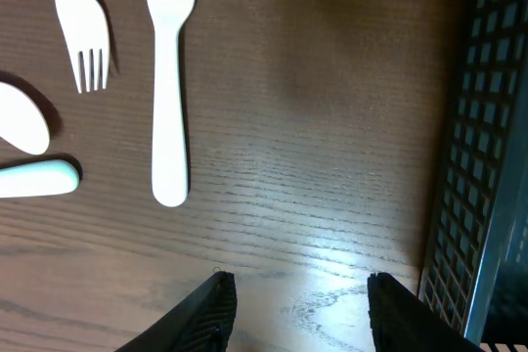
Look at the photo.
> Which side of the white handle near (46,177), left or right, should a spoon go if it must sit between the white handle near (46,177) and the long handle near (170,187) in the picture?
a) right
b) left
a)
> If this photo were printed on thin paper and viewed from the printed side, on which side would the long handle near (170,187) be: left or right?
a) right
b) left
b)
> From the camera's perspective, should a hand pushing the white handle near (46,177) sideways away from the gripper start on its right or left side?
a) right
b) left
a)
